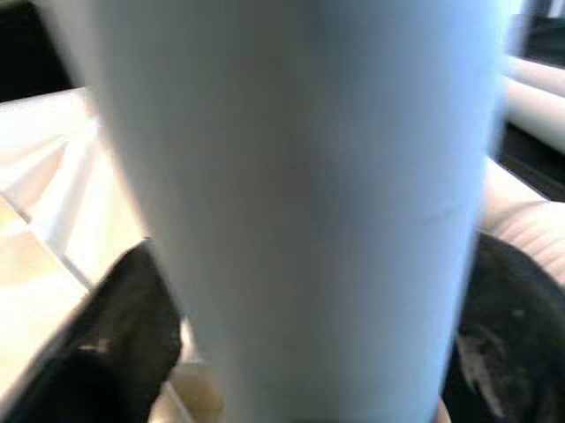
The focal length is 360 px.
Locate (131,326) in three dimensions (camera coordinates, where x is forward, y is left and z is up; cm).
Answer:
(6.3, 2.7, -2.1)

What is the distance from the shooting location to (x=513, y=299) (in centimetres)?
6.0

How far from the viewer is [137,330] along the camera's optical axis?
0.063 metres

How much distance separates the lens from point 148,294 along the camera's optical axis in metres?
0.067

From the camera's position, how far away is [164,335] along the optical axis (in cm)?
6.9

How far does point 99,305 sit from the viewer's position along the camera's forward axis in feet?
0.203

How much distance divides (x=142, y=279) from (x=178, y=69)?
43 millimetres

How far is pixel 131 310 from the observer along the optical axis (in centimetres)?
6.3

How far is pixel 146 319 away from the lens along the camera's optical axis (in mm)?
65

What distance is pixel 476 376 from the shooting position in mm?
61

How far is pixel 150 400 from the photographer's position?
0.215ft

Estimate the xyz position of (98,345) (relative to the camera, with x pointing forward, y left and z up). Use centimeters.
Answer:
(5.8, 3.1, -2.3)

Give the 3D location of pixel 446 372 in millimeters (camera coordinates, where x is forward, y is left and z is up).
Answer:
(63, -29, -29)

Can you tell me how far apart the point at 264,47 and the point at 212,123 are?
10 mm
